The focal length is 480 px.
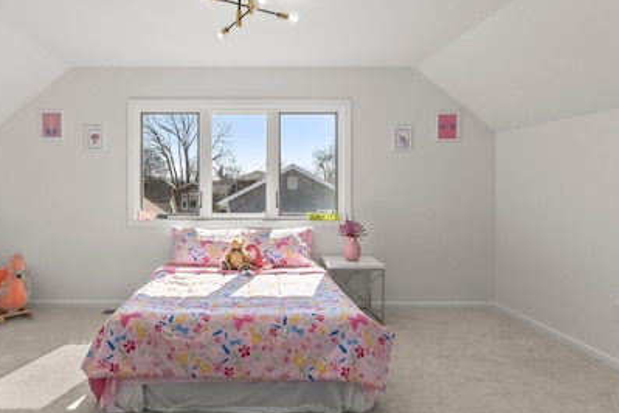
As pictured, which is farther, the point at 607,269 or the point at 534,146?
the point at 534,146

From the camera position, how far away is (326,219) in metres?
4.84

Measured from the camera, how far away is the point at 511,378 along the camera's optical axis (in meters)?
3.27

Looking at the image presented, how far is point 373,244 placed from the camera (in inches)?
191

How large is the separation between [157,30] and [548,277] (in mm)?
3666

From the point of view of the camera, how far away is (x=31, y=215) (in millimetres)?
4369

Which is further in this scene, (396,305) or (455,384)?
(396,305)

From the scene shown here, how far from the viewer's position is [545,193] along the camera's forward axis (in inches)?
167

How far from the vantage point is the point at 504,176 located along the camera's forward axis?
190 inches

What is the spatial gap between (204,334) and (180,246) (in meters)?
1.80

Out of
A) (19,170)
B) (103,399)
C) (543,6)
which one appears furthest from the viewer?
(19,170)

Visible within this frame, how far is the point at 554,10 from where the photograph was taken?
298 cm

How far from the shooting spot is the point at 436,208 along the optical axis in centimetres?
492

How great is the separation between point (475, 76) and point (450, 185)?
3.63 ft

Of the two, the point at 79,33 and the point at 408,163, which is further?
the point at 408,163

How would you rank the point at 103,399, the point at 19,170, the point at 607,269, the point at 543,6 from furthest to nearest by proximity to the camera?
the point at 19,170, the point at 607,269, the point at 543,6, the point at 103,399

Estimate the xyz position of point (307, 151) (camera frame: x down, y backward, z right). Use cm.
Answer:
(-56, -491, -4)

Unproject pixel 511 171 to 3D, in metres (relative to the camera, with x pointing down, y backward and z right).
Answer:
(-0.33, -4.74, 1.81)

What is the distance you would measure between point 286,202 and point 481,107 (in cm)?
201

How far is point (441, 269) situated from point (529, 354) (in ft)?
4.31

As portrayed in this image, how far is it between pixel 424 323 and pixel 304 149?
6.43 ft

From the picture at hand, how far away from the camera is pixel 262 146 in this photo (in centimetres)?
484

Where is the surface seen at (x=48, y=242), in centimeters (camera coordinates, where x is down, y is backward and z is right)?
(36, -440, -256)
